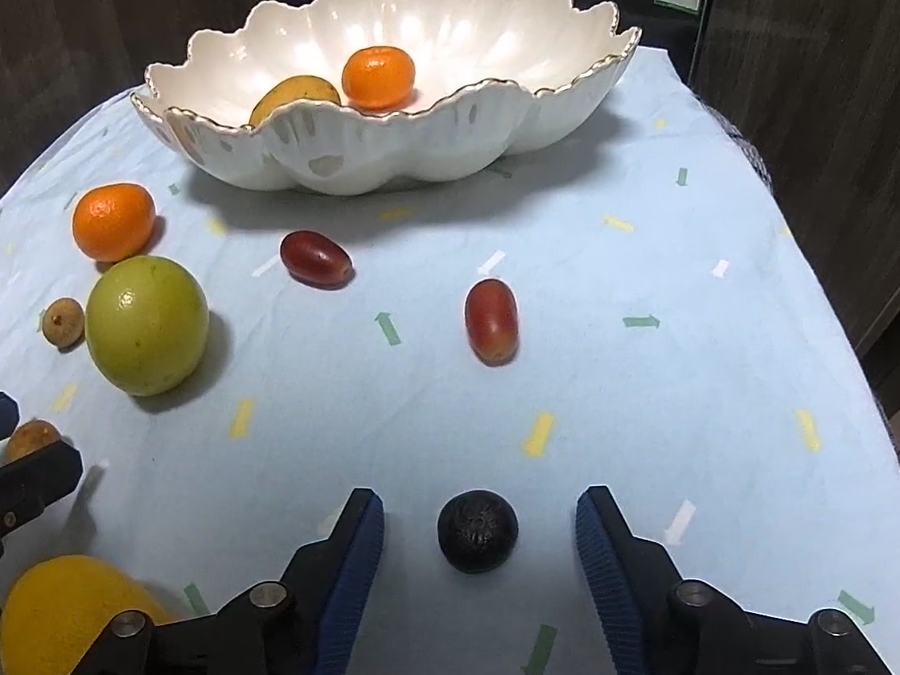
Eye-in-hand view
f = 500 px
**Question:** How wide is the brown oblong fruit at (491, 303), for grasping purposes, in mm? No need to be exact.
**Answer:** 17 mm

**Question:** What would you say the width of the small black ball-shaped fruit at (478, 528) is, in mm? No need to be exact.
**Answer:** 21 mm

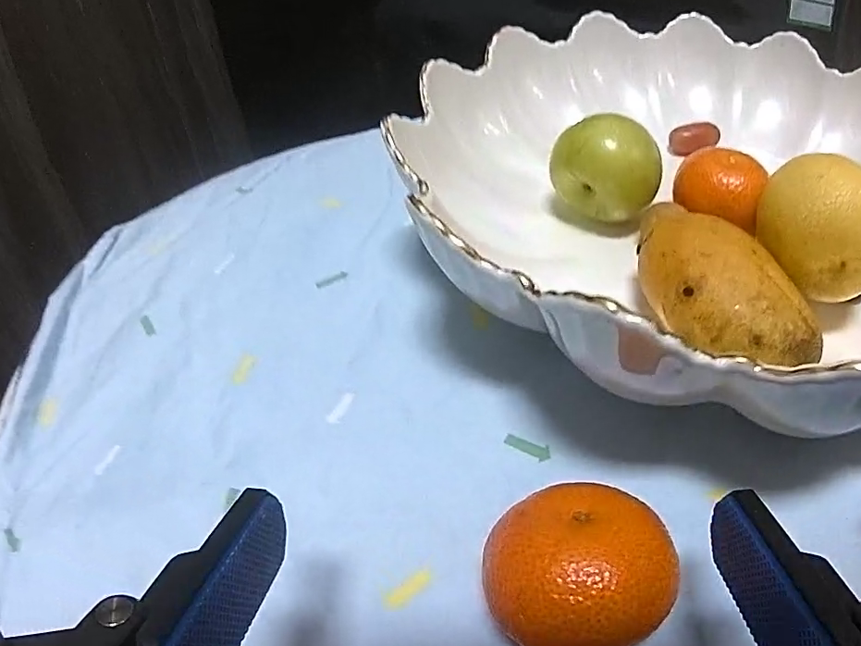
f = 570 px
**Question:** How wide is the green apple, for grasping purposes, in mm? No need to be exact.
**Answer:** 46 mm

